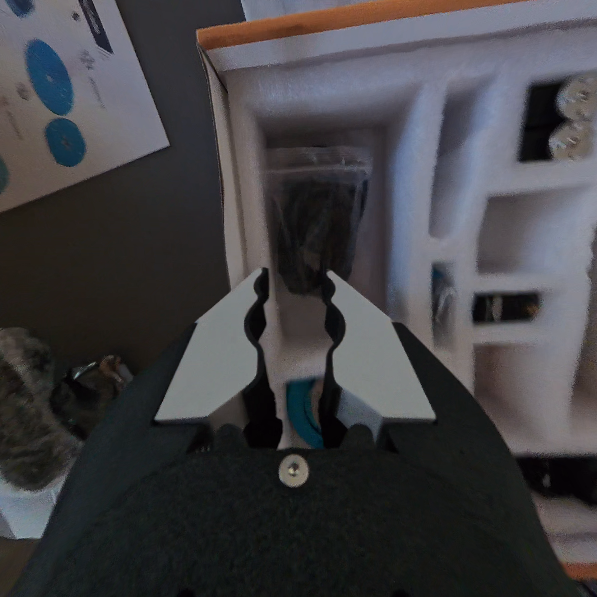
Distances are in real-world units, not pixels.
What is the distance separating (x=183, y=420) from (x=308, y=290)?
0.429 ft

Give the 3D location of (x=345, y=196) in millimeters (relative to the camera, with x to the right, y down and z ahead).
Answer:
(31, -67, 164)

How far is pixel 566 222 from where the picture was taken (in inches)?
5.64

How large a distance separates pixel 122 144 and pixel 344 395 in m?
0.258

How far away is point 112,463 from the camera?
54 millimetres

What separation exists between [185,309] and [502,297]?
24.8cm

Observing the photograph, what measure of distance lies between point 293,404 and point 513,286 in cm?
19.2

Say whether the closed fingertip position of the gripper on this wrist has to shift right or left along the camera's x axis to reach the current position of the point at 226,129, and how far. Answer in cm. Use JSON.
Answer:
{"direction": "left", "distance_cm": 3.6}

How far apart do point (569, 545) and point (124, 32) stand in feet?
1.630

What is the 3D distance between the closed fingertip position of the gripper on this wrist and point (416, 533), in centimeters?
12.5

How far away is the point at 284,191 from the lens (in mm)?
162

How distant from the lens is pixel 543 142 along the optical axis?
5.27 inches

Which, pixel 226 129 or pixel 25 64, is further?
pixel 25 64

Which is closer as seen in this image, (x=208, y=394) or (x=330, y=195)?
(x=208, y=394)

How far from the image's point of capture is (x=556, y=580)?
0.040 meters

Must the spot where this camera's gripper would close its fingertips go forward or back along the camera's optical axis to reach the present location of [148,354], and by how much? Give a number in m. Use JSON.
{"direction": "forward", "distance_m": 0.098}

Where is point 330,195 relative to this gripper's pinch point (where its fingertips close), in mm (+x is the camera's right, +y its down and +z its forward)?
(22, -52, 10)

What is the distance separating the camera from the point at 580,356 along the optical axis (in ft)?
0.695

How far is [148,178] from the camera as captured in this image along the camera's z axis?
0.691 ft

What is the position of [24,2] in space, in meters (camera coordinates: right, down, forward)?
(-0.203, -0.219, 0.185)

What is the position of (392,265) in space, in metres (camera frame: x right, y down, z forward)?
(0.069, -0.024, 0.182)

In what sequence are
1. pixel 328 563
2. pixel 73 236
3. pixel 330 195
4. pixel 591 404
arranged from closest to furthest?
pixel 328 563
pixel 330 195
pixel 591 404
pixel 73 236

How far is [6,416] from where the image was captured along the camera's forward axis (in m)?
0.213

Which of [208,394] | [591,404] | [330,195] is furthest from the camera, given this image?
[591,404]

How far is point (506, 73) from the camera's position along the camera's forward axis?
12.3 cm

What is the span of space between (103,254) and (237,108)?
185 millimetres

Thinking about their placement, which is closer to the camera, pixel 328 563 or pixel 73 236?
pixel 328 563
